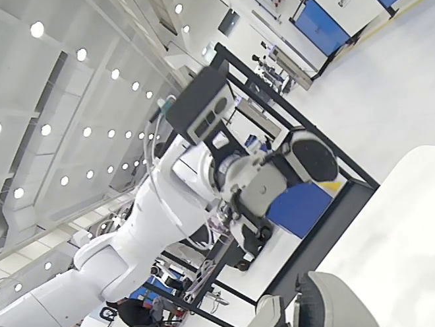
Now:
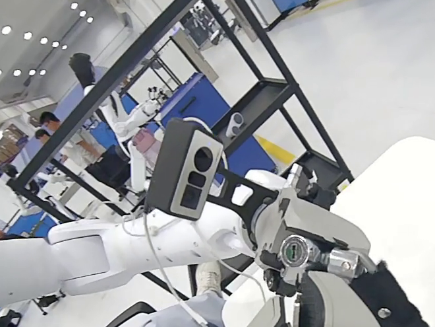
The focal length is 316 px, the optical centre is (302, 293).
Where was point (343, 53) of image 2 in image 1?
[387, 76]
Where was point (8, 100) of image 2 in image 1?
[122, 189]
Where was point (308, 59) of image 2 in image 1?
[356, 91]
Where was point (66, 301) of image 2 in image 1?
out of view
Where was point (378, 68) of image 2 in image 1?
[421, 80]
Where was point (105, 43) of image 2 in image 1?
hidden
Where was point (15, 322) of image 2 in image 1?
out of view
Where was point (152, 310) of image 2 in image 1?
out of view
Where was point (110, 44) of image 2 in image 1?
hidden
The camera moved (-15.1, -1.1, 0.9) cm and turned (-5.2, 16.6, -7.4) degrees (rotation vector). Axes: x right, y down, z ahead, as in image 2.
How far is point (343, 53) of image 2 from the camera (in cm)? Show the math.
Same point in image 1: (387, 76)
Lens distortion: too large to triangulate
Estimated depth ≈ 298.6 cm
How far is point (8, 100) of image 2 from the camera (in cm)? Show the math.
Same point in image 1: (122, 189)
Lens distortion: too large to triangulate
Estimated depth ≈ 495.7 cm
